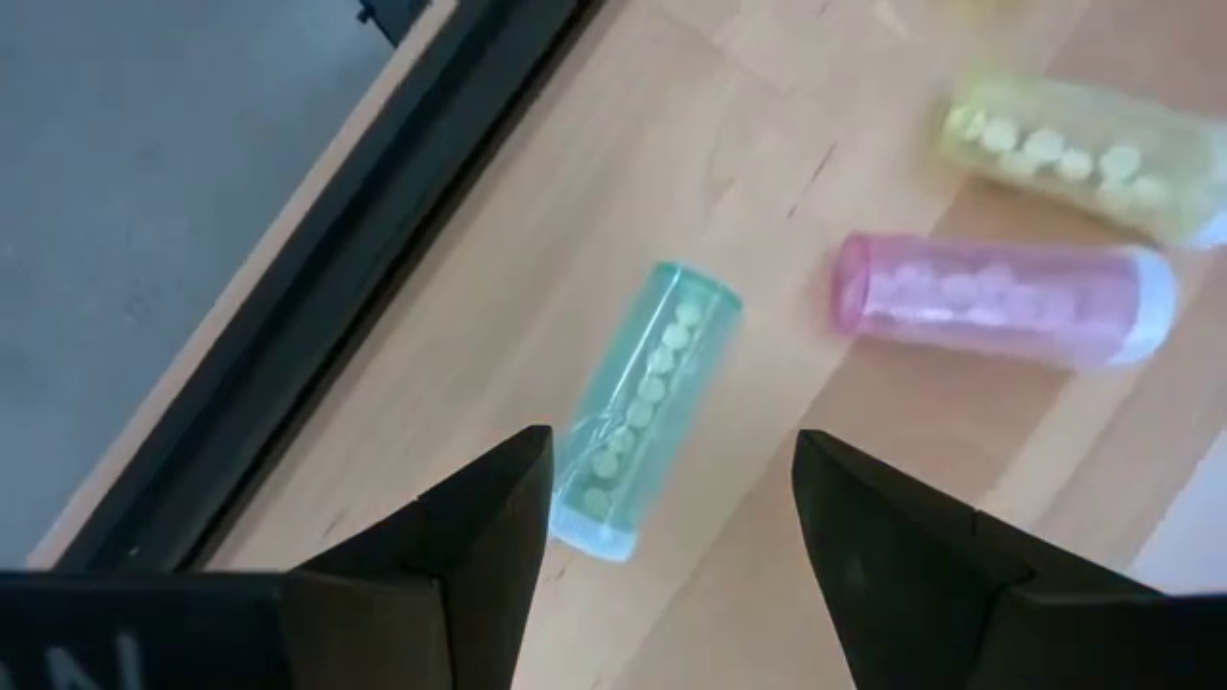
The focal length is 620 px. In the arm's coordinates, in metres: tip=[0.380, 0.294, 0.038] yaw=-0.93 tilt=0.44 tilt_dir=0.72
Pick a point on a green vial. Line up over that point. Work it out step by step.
Green vial: pixel (643, 407)
Going straight down, the gripper lands at: (668, 446)
Offset right in the picture: about -0.006 m
Offset up in the picture: about 0.009 m
Picture right, in the arm's axes = (cos(yaw), sin(yaw)) = (cos(-0.93), sin(-0.93)) = (0.598, -0.802)
Picture up, in the arm's axes = (-sin(yaw), cos(yaw)) = (0.802, 0.598)
Move = offset right * picture right + offset up * picture up = -0.006 * (0.598, -0.802) + 0.009 * (0.802, 0.598) = (0.004, 0.010) m
New position = tip + move = (0.380, 0.294) + (0.004, 0.010) = (0.384, 0.304) m
Length of the move = sqrt(0.004^2 + 0.010^2) = 0.011 m
Lined up already (within 0.02 m)? 0.011 < 0.02, so yes
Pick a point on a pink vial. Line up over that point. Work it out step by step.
Pink vial: pixel (997, 303)
Going straight down, the gripper lands at: (668, 446)
Offset right in the picture: about 0.071 m
Offset up in the picture: about 0.031 m
Picture right, in the arm's axes = (cos(yaw), sin(yaw)) = (cos(-0.93), sin(-0.93)) = (0.598, -0.802)
Picture up, in the arm's axes = (-sin(yaw), cos(yaw)) = (0.802, 0.598)
Move = offset right * picture right + offset up * picture up = 0.071 * (0.598, -0.802) + 0.031 * (0.802, 0.598) = (0.067, -0.038) m
New position = tip + move = (0.380, 0.294) + (0.067, -0.038) = (0.447, 0.256) m
Length of the move = sqrt(0.067^2 + (-0.038)^2) = 0.077 m
Lined up already (within 0.02 m)? 0.077 >= 0.02, so no
